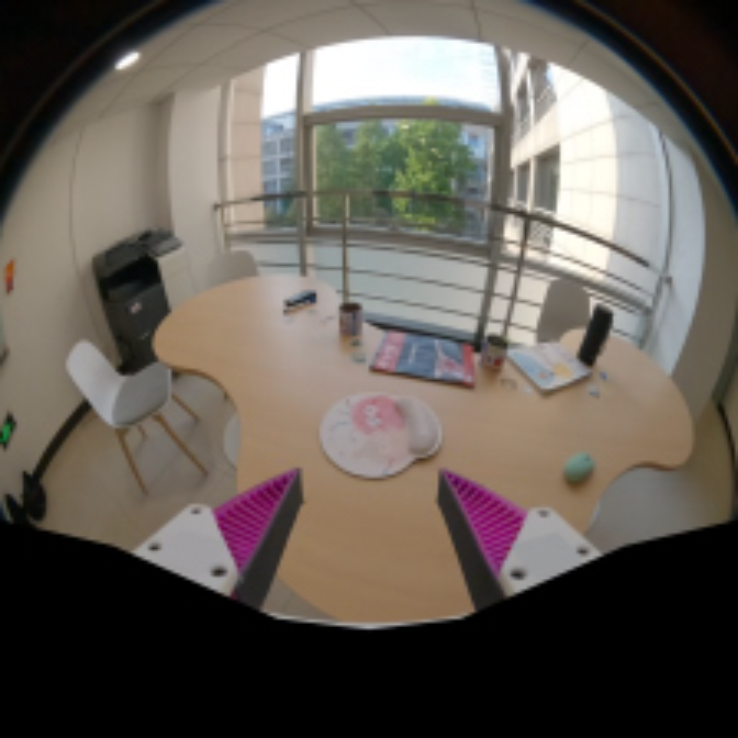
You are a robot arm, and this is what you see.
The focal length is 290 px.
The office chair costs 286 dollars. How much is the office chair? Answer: The office chair costs 286 dollars.
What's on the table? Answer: Mouse pad, green mouse-like object, two cups, stapler, flat printed items, black upright object
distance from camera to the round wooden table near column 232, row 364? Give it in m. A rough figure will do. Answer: 0.8 m
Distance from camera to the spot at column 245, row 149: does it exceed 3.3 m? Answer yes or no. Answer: no
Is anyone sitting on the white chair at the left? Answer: No, that chair is empty.
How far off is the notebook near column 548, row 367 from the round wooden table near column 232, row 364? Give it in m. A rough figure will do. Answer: 0.9 m
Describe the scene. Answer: A curved, light wooden table stands in a bright room by a large window with a metal railing. On it are a mouse pad, a green mouse-like object, two cups, a stapler and some flat printed items. White chairs stand around it, and a dark printer is by the wall on the left.
